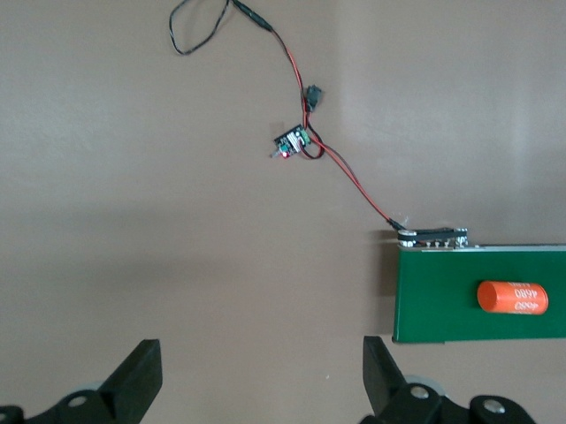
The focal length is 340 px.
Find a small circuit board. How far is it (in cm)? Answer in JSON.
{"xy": [289, 143], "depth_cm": 53.7}
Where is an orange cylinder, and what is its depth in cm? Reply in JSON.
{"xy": [498, 296], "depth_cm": 49.8}
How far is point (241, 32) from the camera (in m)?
0.515
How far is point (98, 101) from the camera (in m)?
0.519
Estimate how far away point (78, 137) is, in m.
0.525
